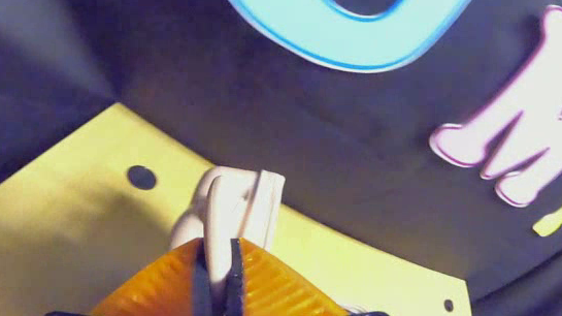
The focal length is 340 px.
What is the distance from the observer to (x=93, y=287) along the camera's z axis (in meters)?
0.363

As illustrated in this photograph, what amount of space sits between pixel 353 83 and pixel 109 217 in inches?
16.28

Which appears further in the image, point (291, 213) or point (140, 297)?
point (291, 213)

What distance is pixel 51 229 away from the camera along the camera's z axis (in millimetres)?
373

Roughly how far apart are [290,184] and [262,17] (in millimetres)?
369

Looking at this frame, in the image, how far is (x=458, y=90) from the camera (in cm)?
37.9

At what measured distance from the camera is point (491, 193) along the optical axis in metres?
0.523

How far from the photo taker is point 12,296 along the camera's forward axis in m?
0.273

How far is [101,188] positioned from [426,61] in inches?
20.21

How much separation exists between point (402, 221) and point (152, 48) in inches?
23.52

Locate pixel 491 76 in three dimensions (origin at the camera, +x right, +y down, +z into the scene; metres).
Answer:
(0.274, -0.094, 0.349)

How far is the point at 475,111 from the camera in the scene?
39.4cm

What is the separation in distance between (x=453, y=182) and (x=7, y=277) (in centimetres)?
67.1

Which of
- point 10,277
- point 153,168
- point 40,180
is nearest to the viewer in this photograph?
point 10,277

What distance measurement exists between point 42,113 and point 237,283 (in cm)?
65.1

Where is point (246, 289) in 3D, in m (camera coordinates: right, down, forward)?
(-0.010, 0.054, 0.109)

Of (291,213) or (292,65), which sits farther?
(291,213)

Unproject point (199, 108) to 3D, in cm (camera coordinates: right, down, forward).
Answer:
(-13.5, -9.1, 53.0)

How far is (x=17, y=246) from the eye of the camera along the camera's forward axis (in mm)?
319

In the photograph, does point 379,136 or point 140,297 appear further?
point 379,136

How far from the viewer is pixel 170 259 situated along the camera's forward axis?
123 mm

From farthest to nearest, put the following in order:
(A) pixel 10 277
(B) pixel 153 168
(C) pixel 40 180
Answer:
(B) pixel 153 168, (C) pixel 40 180, (A) pixel 10 277

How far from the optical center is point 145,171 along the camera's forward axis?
0.559 m
